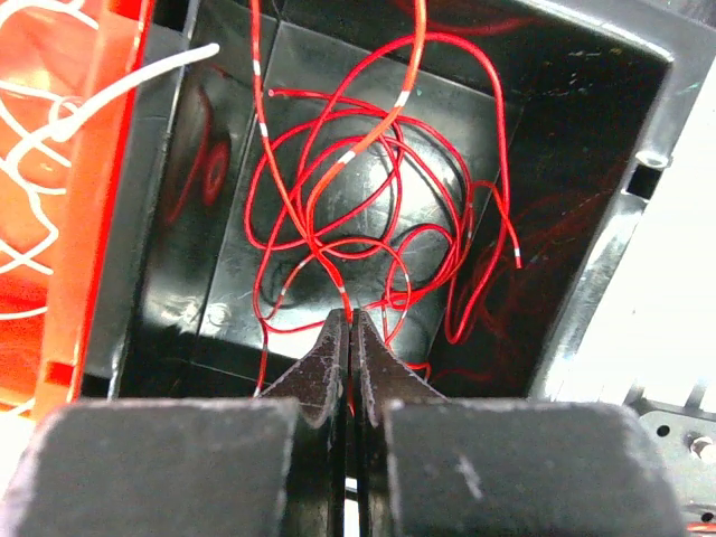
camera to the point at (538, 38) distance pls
roughly 10.7 cm

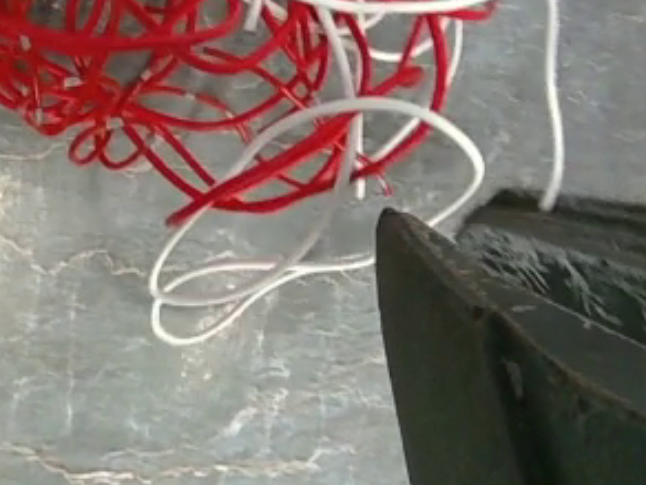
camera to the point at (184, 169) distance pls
roughly 19.7 cm

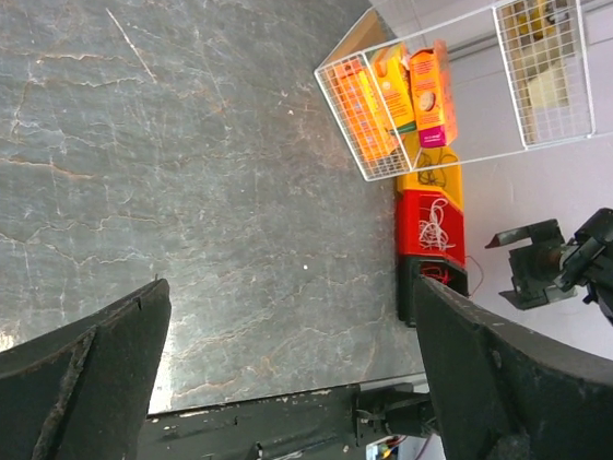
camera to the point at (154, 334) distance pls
roughly 13.2 cm

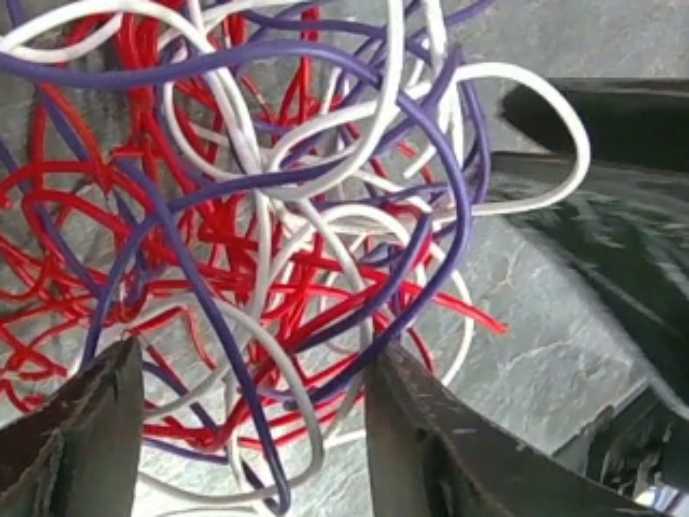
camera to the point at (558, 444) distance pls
roughly 43.3 cm

